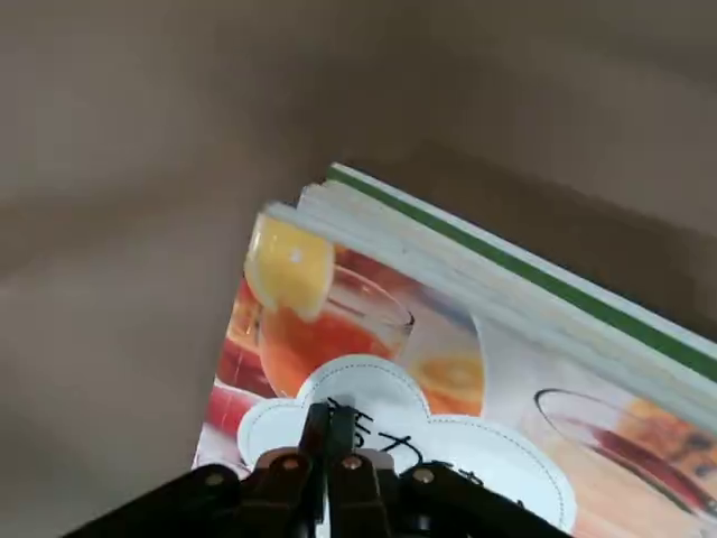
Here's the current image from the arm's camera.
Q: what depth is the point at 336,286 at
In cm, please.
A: 14.3 cm
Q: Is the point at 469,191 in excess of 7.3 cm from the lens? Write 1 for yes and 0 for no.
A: 1
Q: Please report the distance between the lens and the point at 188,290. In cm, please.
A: 23.2 cm
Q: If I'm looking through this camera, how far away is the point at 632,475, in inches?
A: 5.2 in
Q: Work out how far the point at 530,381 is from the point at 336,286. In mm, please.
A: 68 mm
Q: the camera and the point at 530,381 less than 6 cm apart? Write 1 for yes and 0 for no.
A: 0
